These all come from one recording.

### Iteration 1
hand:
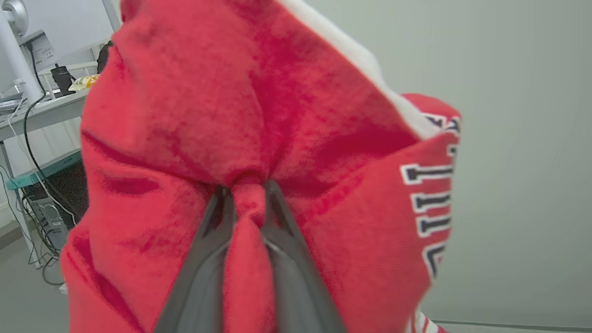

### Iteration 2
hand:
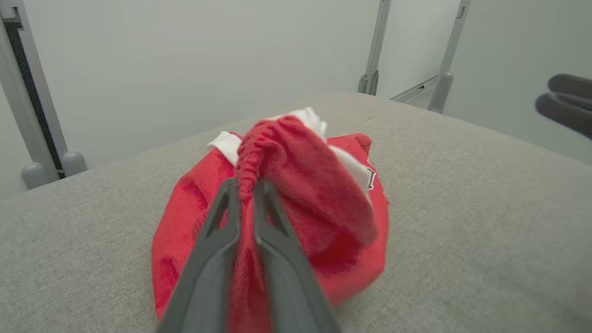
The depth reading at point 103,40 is 52.7 cm.
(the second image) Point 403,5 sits 117.4 cm from the camera.
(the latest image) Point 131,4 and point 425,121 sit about 54.5 cm from each other.
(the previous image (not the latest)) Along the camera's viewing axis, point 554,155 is 53.5 cm out.
